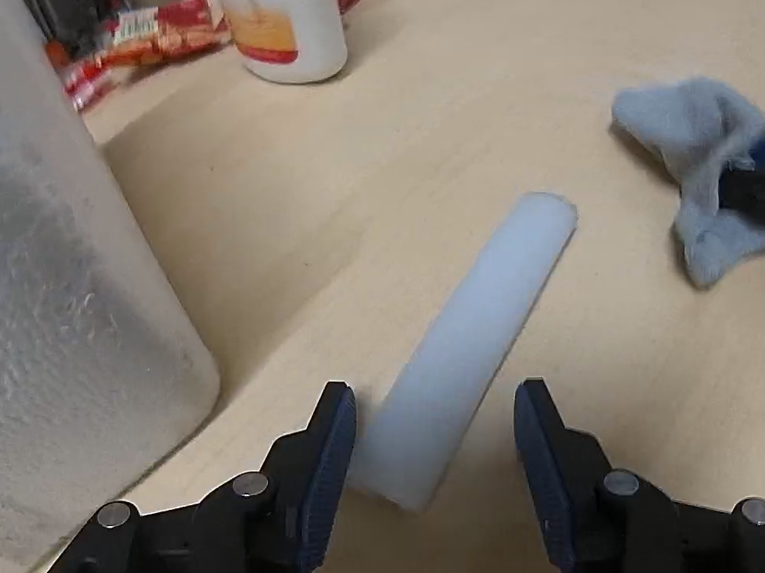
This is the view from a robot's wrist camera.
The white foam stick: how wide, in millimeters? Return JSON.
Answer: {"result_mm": 24}
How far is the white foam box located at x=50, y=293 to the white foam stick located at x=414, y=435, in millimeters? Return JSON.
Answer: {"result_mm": 98}
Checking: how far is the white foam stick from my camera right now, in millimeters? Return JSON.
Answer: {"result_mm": 127}
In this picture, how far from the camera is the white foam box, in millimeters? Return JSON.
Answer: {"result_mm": 66}
